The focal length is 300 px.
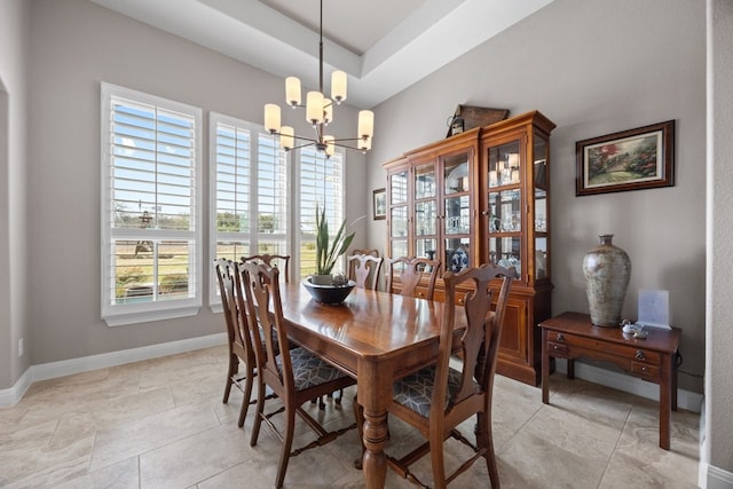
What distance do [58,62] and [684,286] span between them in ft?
17.0

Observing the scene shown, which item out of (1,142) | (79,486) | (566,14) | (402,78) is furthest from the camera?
(402,78)

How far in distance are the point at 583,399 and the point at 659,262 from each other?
1.13 m

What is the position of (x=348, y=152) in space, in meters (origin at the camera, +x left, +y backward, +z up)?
(0.27, -4.55, 1.37)

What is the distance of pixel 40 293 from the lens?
2549 mm

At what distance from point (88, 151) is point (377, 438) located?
335 cm

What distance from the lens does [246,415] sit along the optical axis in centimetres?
201

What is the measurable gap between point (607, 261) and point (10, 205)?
4.20 meters

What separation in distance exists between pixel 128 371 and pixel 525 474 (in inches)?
124

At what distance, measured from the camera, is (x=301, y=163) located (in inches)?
157

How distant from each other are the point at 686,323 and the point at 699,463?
935 mm

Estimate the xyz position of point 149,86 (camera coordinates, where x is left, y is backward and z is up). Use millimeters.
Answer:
(2132, -2992, 1552)

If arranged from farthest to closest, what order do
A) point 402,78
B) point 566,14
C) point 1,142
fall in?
point 402,78, point 566,14, point 1,142

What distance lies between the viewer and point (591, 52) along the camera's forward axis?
2486 millimetres

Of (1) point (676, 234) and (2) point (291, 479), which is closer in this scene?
(2) point (291, 479)

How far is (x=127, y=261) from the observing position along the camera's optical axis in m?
2.88

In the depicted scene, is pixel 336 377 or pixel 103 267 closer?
pixel 336 377

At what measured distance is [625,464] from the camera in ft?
5.17

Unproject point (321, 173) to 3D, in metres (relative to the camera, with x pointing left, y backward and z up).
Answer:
(0.62, -4.20, 0.98)

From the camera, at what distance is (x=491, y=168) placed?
276 centimetres

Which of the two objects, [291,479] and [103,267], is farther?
[103,267]

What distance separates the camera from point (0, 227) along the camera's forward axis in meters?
2.10

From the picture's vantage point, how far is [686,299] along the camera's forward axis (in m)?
2.10
